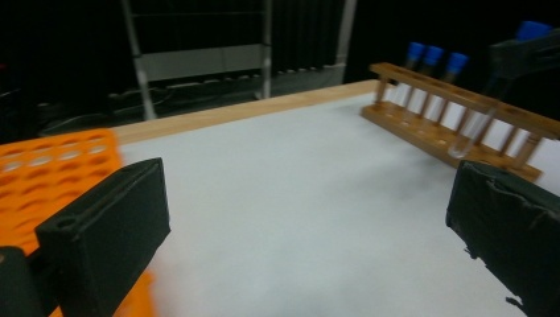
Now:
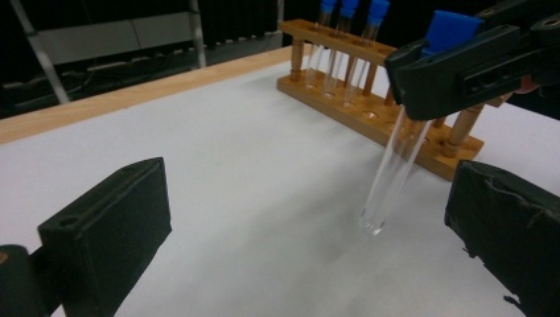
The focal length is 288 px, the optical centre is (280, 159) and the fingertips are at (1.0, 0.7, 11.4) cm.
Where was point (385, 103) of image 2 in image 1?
[454, 134]
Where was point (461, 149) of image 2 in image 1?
[521, 175]
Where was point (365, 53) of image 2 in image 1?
[442, 92]
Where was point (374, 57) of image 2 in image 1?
[450, 96]
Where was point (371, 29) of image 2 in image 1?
[449, 75]
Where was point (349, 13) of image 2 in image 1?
[431, 62]
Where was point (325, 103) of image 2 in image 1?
[403, 129]
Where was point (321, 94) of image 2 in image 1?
[399, 122]
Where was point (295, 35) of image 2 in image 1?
[382, 74]
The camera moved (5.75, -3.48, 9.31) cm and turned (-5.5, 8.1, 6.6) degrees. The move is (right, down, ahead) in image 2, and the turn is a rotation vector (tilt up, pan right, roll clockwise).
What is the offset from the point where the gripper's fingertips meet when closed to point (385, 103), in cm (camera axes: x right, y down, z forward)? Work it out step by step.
In image 1: (454, 134)
Lens distortion: small, but the shift is too small to rely on once the turn is undone
Depth by eye: about 33.8 cm
Right of the camera = (x - centre x) * depth / focal length = (385 - 280) * 33.8 / 288 = 12.3 cm
Down from the camera = (y - centre y) * depth / focal length = (103 - 159) * 33.8 / 288 = -6.6 cm
From the fingertips = (right, down, depth) - fingertips = (12.3, -6.6, 33.8) - (1.0, 0.7, 11.4) = (11.3, -7.3, 22.4) cm
Between the fingers? no
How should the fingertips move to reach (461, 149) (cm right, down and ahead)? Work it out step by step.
In image 1: (521, 175)
Lens distortion: small
Without the rotation = (521, 175) rotated by (5.5, -8.1, -6.6) degrees = (458, 124)
Parallax in y = 124 - 149 = -25 px
Pixels from centre = 124 - 159 = -35 px
Depth = (focal length * move down - pixels from centre * move ahead) / parallax = (288 * (-3.48) - (-35) * 9.31) / (-25) = (-1002.24 - (-325.85)) / (-25) = -676.39 / (-25) = 27.1 cm
Right of the camera: about 17.3 cm
Down from the camera: about -0.9 cm
From the fingertips = (right, down, depth) - fingertips = (17.3, -0.9, 27.1) - (1.0, 0.7, 11.4) = (16.3, -1.6, 15.7) cm
Between the fingers? no
